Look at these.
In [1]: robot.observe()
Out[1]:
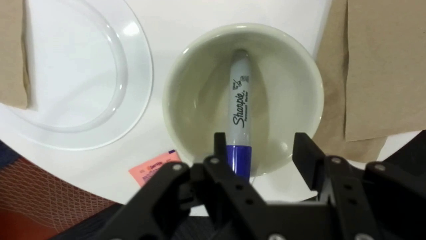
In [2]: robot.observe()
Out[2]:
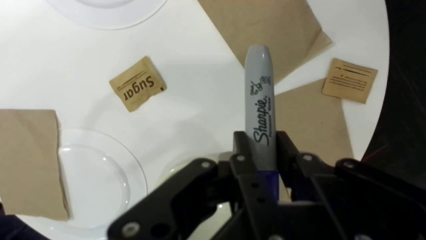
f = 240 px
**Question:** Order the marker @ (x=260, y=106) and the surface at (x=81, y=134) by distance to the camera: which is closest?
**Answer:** marker @ (x=260, y=106)

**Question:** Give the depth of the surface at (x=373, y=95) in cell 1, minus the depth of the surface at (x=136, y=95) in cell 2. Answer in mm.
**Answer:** -70

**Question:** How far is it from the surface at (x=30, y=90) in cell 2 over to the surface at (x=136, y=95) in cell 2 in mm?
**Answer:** 138

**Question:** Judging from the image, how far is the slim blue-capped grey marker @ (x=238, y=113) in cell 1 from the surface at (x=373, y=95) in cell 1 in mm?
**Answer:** 152

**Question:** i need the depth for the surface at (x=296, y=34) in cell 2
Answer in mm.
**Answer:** 308

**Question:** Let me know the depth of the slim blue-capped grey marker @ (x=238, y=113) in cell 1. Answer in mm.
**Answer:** 220

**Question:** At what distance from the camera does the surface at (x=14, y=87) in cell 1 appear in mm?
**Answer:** 240

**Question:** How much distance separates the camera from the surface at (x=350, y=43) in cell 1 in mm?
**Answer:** 238

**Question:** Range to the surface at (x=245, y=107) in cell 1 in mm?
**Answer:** 221

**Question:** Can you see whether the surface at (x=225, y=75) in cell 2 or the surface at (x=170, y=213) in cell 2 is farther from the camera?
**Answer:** surface at (x=225, y=75) in cell 2

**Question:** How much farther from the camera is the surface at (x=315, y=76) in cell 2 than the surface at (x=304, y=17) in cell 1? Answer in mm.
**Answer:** 92

